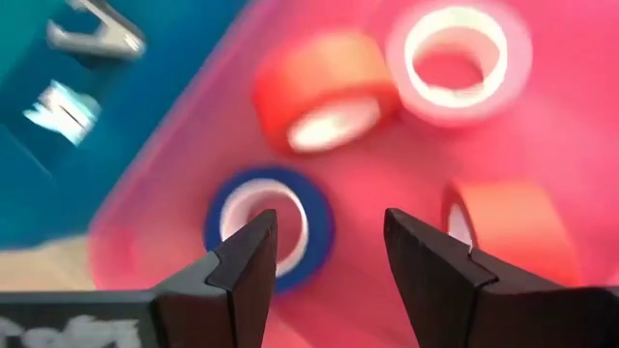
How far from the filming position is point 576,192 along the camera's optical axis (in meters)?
0.144

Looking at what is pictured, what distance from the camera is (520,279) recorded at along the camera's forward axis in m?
0.063

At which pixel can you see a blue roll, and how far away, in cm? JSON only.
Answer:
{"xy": [318, 228], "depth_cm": 15.4}

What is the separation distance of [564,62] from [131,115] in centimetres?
24.8

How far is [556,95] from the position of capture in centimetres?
15.2

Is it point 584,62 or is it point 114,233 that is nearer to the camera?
point 584,62

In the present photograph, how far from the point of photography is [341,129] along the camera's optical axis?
0.512ft

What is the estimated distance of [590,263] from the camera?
0.450 feet

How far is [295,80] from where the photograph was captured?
118 mm

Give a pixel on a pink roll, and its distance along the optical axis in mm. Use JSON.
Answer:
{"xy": [455, 56], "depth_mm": 162}

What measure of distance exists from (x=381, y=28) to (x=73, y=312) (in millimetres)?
183

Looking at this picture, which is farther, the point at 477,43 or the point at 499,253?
the point at 477,43

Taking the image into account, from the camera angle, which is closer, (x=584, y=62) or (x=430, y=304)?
(x=430, y=304)

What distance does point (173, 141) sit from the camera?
19.3cm

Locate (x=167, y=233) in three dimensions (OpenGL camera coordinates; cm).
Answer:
(-8.4, -3.6, -18.6)

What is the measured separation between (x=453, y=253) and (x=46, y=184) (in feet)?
0.824

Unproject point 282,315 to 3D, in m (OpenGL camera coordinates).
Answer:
(-0.014, -0.074, -0.164)

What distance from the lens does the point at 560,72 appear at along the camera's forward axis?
153mm

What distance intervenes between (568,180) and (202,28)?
22.1cm
